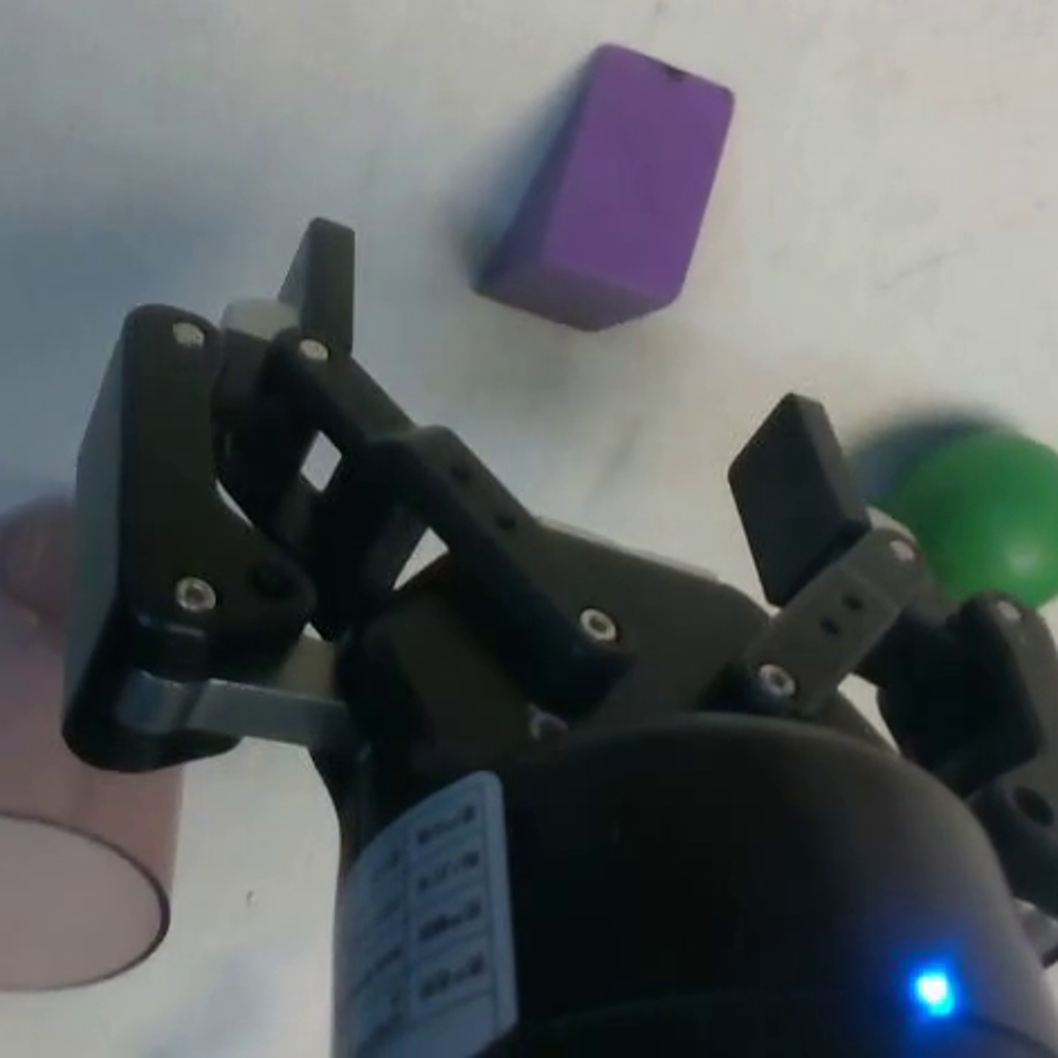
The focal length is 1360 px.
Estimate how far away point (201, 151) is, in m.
0.273
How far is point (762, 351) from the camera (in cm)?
30.4
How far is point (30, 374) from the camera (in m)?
0.310
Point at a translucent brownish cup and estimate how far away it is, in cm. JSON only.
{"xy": [5, 865], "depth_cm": 27.0}
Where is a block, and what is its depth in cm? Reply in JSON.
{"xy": [594, 254], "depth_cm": 25.5}
